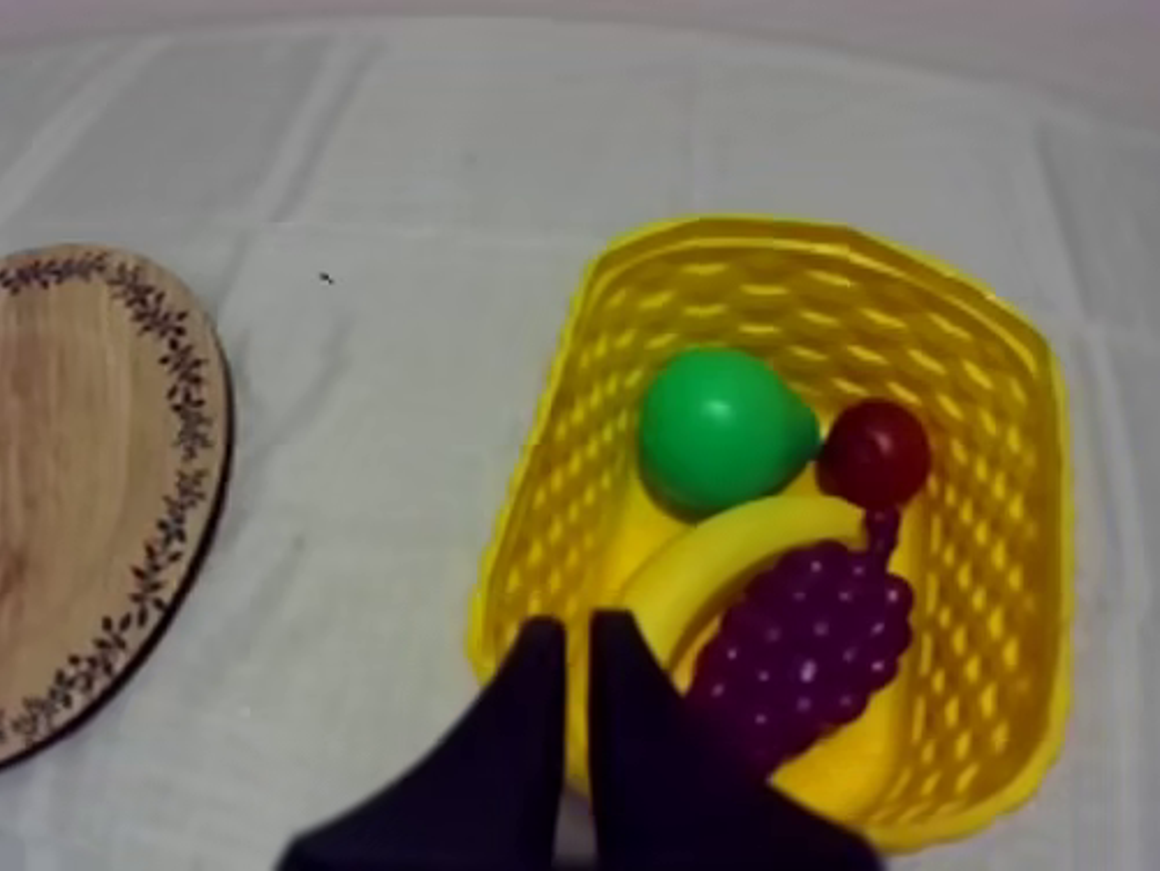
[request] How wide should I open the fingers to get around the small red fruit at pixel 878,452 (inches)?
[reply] ~1.7 in
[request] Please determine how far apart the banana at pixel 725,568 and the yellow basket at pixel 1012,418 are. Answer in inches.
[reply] ~5.0 in
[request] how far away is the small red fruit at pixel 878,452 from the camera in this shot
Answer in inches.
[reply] ~13.9 in
